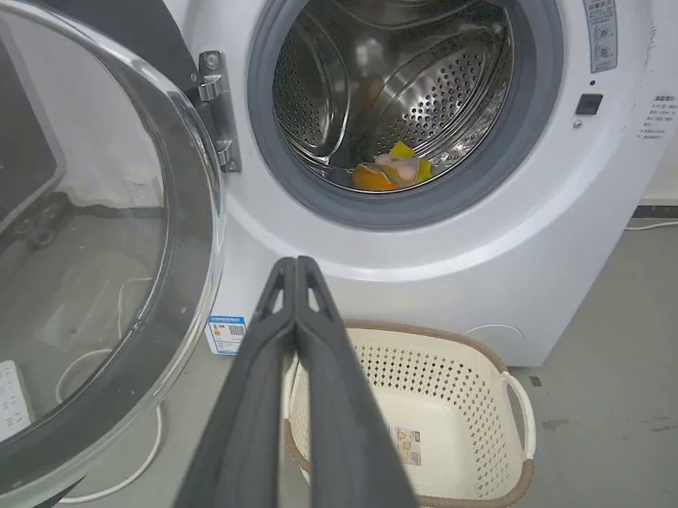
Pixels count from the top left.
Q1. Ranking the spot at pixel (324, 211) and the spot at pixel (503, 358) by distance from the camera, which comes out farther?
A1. The farther one is the spot at pixel (503, 358).

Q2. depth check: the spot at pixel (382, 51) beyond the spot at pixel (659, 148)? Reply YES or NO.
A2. YES

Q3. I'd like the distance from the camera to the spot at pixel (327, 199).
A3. It's 46.7cm away.

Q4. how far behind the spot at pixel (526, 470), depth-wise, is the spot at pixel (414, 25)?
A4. Estimated 25.0cm.

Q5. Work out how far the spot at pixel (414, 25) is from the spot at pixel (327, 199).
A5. Close to 43.3cm.

